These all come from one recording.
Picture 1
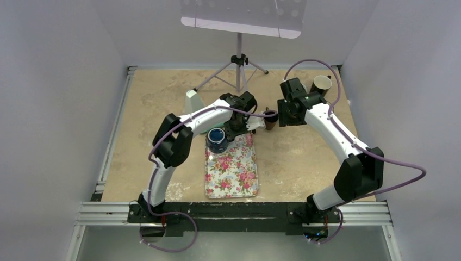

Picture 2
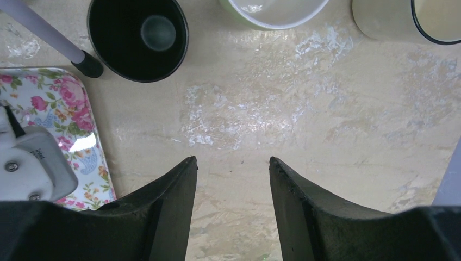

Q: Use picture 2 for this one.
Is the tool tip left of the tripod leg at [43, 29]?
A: No
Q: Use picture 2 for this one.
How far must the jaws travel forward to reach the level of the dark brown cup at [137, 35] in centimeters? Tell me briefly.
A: 14.1 cm along the approach axis.
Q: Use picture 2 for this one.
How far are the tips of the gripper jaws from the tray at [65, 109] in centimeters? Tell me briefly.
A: Looks like 21.3 cm.
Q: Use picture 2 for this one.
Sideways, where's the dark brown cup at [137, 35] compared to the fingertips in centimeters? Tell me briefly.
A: 9.1 cm left, approximately.
